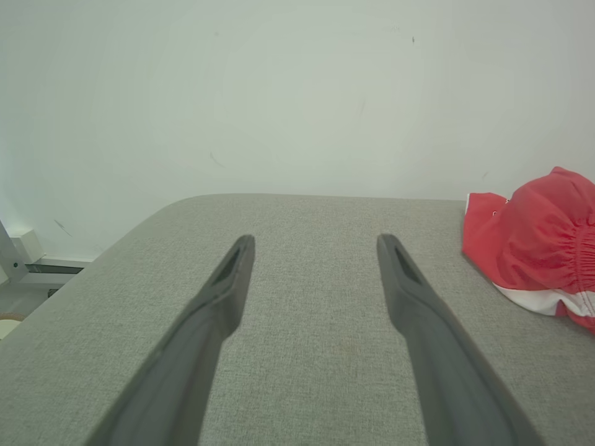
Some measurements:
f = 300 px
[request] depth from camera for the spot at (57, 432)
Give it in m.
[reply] 0.191m, roughly.
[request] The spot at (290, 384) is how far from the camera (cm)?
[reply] Somewhere near 20.7cm.
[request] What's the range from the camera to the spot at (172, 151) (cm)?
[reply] Approximately 67.5cm.
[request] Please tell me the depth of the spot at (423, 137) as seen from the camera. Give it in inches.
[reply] Roughly 23.3in from the viewpoint.
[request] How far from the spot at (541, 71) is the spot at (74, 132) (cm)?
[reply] About 96.2cm apart.
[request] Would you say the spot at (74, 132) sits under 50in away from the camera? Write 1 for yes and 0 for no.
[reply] 1
